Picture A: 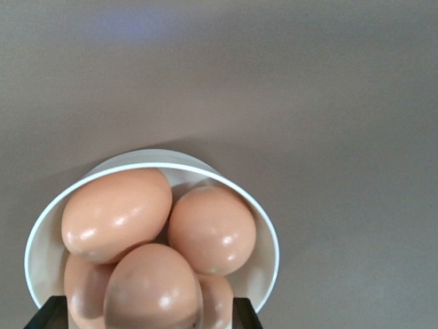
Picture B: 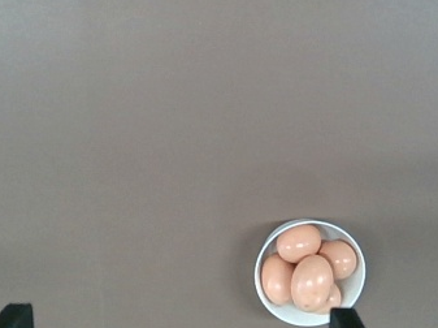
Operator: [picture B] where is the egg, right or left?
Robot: Right
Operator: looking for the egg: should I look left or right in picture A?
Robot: Left
